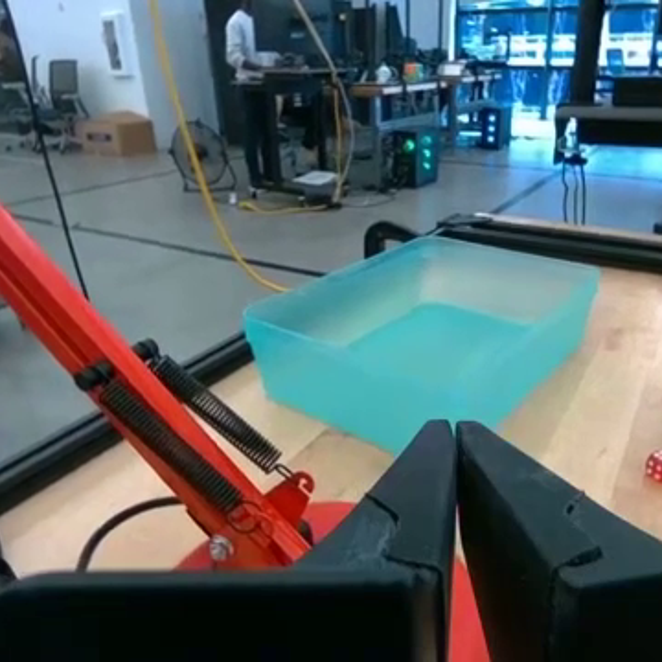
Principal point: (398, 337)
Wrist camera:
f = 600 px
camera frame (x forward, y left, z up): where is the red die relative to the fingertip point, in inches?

[9.8, -5.8, -2.2]

